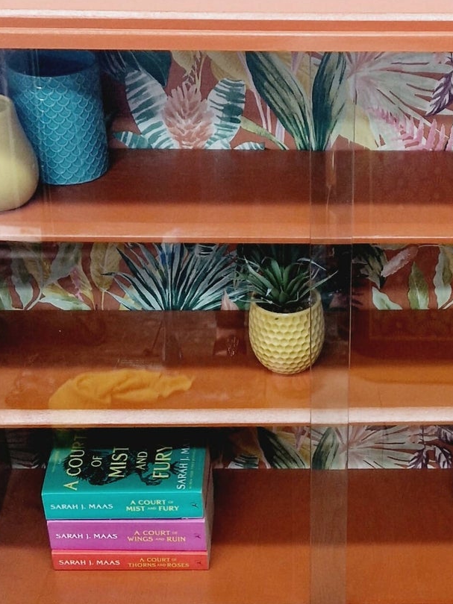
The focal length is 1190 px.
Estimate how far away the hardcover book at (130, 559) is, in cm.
184.9
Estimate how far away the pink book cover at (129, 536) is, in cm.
182.4
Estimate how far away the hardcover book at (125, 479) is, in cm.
180.9
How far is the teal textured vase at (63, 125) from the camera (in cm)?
150.7
